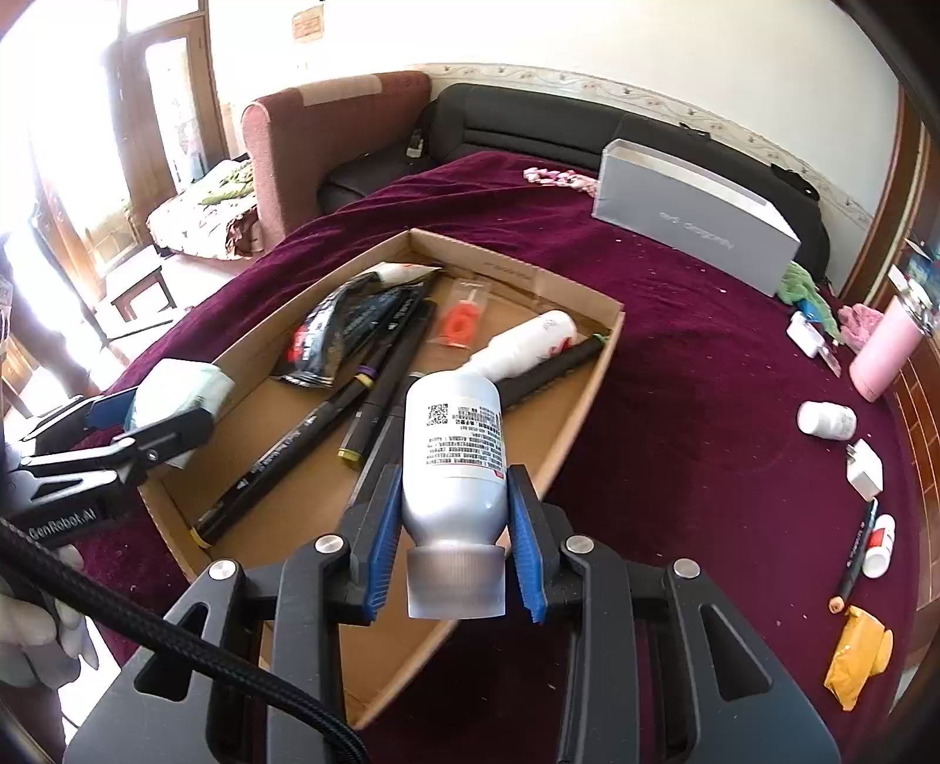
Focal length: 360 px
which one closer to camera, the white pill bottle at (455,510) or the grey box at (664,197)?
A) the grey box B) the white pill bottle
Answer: B)
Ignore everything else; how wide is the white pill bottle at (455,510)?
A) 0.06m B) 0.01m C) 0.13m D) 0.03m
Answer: D)
